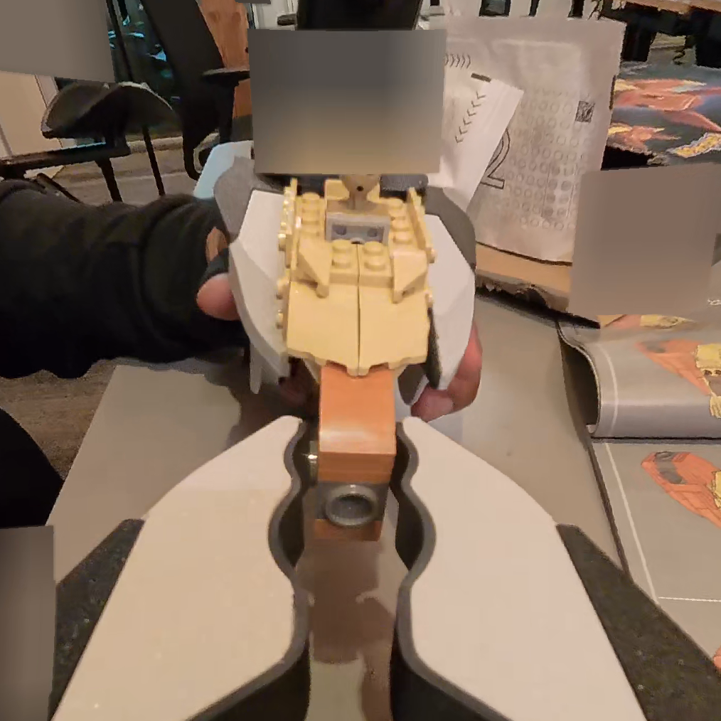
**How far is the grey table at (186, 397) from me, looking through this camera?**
About 341 mm.

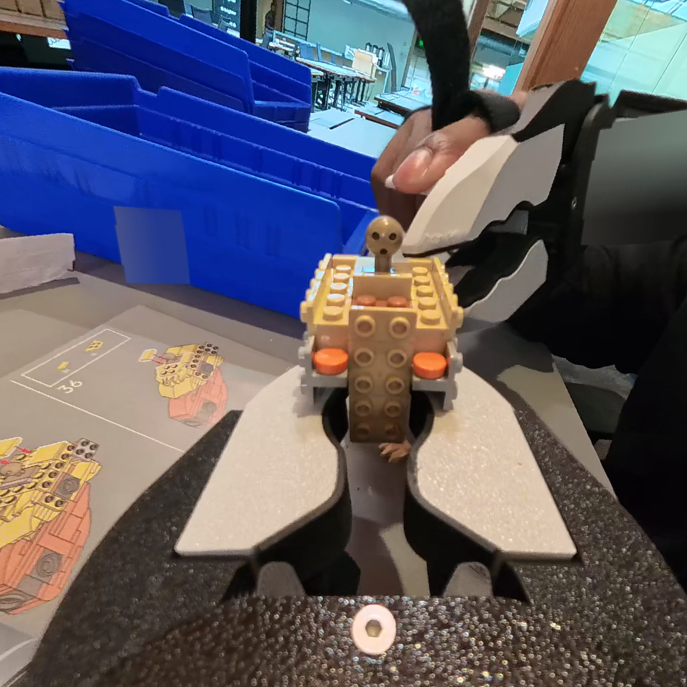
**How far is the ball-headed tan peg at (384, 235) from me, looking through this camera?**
About 100 mm.

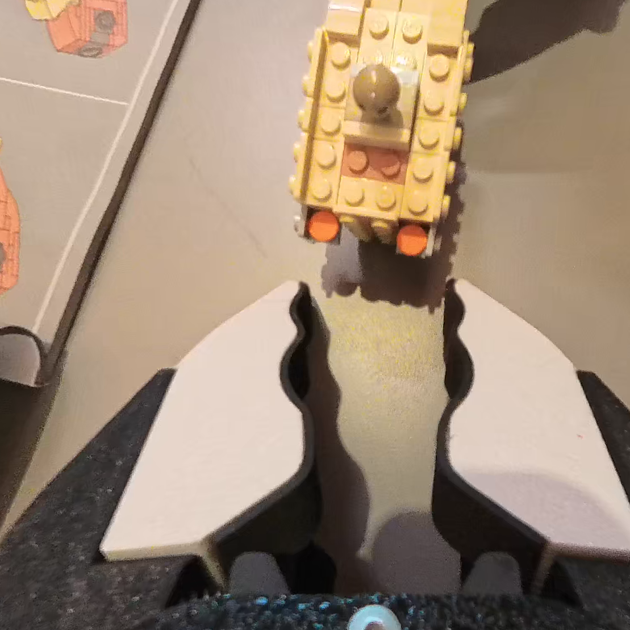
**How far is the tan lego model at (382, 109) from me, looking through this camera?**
About 99 mm.

